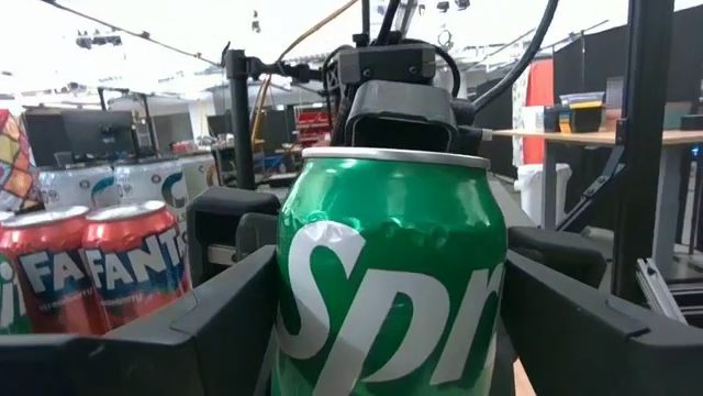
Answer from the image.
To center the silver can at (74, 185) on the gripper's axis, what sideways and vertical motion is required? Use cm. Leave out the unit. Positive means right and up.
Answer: [-26, -4]
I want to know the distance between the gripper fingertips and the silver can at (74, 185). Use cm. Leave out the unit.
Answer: 33
